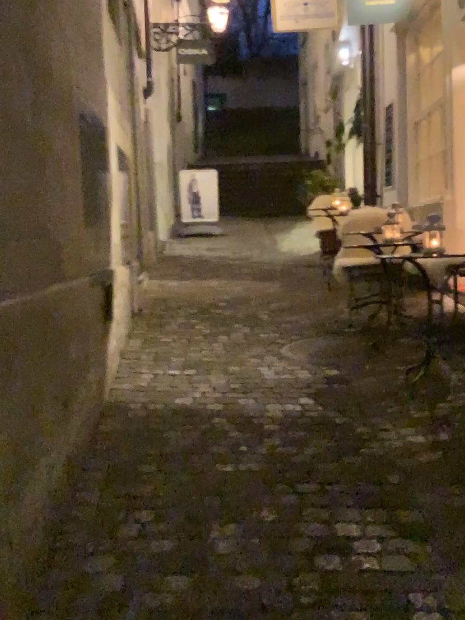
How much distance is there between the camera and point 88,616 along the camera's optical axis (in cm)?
210

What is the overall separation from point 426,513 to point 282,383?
169 cm

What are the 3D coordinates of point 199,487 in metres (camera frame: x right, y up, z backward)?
(-0.12, -0.68, -2.95)

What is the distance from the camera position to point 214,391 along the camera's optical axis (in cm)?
420

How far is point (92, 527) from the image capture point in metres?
2.60

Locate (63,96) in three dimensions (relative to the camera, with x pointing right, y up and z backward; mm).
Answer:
(-663, 835, -3013)

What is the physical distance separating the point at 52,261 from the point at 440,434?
1896 mm

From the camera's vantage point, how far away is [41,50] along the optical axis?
8.56ft

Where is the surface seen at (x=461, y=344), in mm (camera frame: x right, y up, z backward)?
(1435, -216, -4792)

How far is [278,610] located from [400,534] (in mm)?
623

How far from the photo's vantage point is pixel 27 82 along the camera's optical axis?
2404 mm

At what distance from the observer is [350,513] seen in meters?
2.74

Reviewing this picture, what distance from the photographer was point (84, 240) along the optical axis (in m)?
3.46

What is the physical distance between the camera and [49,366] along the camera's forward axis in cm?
250

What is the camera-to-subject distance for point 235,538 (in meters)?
2.55
